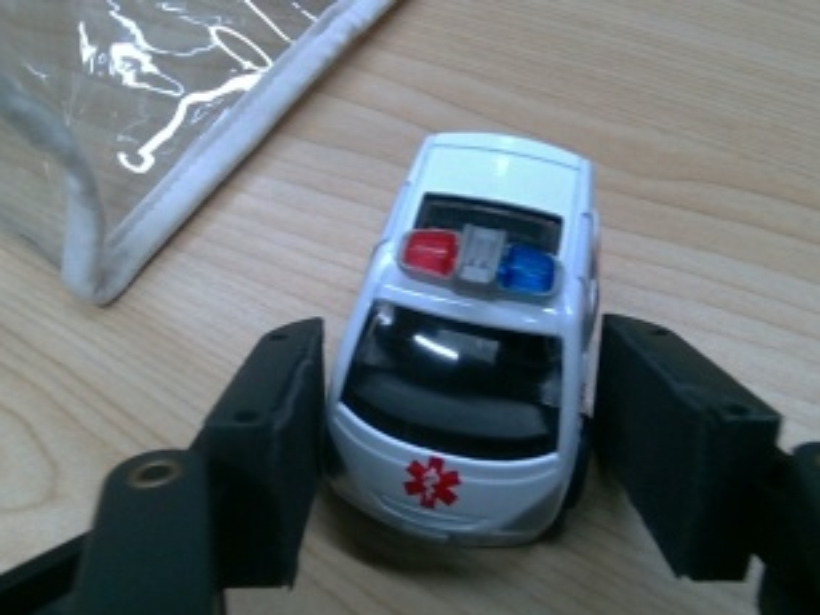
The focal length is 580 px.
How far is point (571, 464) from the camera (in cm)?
7.5
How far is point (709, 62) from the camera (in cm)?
16.6
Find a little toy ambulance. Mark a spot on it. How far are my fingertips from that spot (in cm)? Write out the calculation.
Where the fingertips would meet: at (457, 353), depth ≈ 11.2 cm
Little toy ambulance: at (456, 435), depth ≈ 7.3 cm
Ahead = object depth - fingertip depth = 7.3 - 11.2 = -3.9 cm
Right of the fingertips ≈ -0.3 cm
Down from the fingertips ≈ 0.8 cm
Straight-line distance = √(ahead² + right² + down²) = √((-3.9)² + (-0.3)² + 0.8²) = 4.0 cm
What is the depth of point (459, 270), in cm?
7.4
